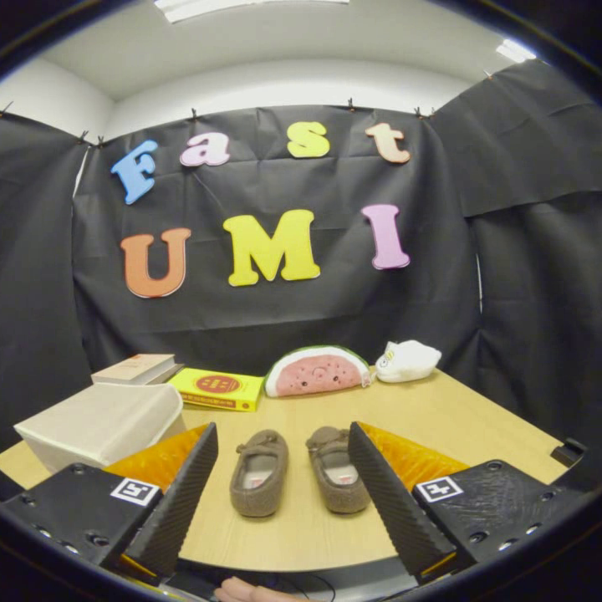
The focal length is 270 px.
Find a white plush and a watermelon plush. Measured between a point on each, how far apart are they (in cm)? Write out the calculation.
White plush: pixel (406, 362), depth ≈ 70.2 cm
Watermelon plush: pixel (325, 369), depth ≈ 72.6 cm
Offset in the image plane ≈ 23.3 cm
Depth offset = 72.6 − 70.2 = 2.4 cm
Total distance = √(offset in the image plane² + depth offset²) = √(23.3² + 2.4²) = 23.4 cm
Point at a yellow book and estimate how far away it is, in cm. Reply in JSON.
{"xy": [221, 390], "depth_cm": 68.7}
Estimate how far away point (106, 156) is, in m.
1.06
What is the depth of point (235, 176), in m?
1.05
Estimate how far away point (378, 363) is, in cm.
78.1
